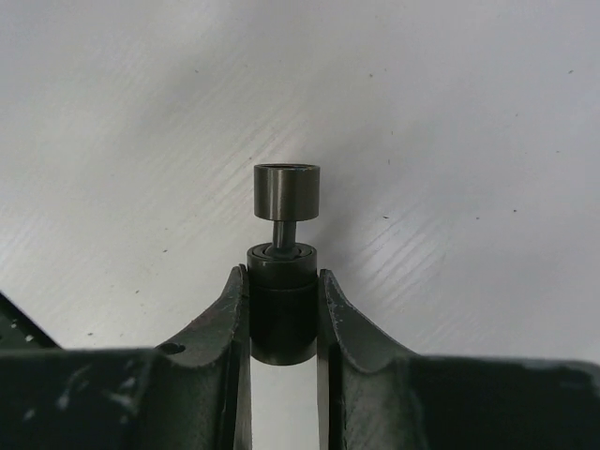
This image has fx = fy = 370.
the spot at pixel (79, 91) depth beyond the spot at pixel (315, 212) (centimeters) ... 3.4
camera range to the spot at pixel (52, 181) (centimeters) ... 17.2
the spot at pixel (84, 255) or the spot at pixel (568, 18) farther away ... spot at pixel (84, 255)
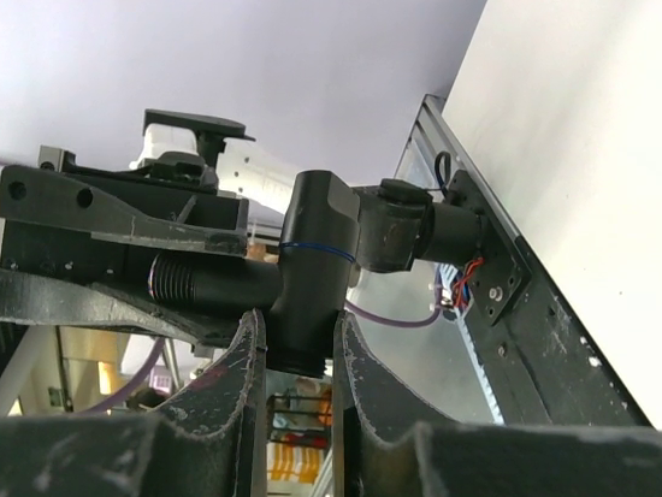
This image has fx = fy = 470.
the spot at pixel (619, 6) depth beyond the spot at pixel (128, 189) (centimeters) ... 17.6
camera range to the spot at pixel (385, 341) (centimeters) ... 73.1
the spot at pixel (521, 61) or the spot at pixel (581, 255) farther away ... spot at pixel (521, 61)
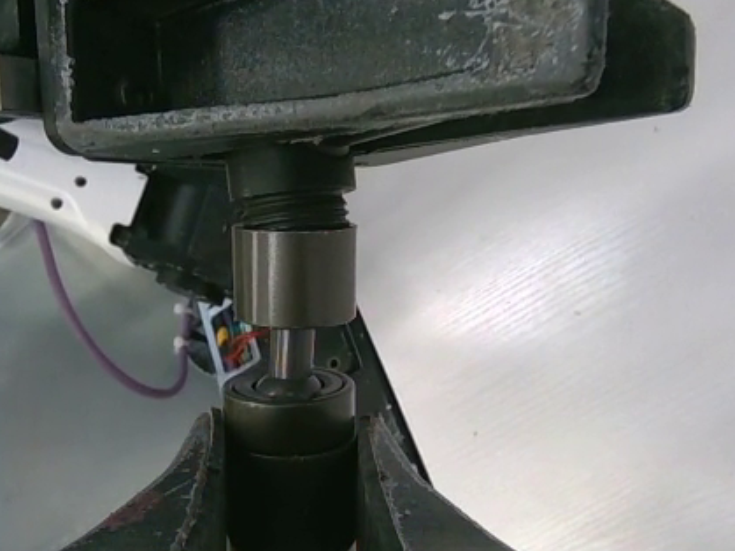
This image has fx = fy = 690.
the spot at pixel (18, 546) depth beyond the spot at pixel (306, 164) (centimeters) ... 47.1
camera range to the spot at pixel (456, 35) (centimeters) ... 8.4
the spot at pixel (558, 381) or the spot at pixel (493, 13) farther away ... spot at pixel (558, 381)
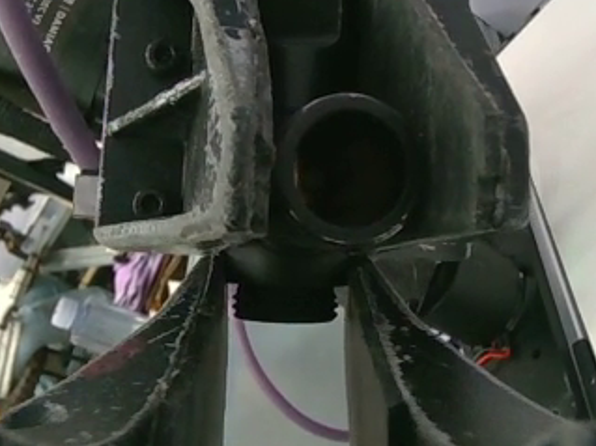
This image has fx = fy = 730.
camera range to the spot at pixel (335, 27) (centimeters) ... 14.4
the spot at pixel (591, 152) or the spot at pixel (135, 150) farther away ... spot at pixel (591, 152)
